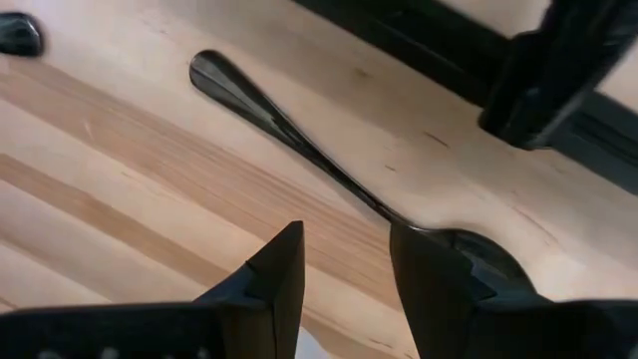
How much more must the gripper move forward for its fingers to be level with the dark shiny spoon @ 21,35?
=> 5.1 centimeters
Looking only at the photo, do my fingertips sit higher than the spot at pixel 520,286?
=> yes
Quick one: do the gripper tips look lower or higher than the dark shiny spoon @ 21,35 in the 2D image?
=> lower
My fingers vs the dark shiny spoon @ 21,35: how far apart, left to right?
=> 13.8 centimeters left
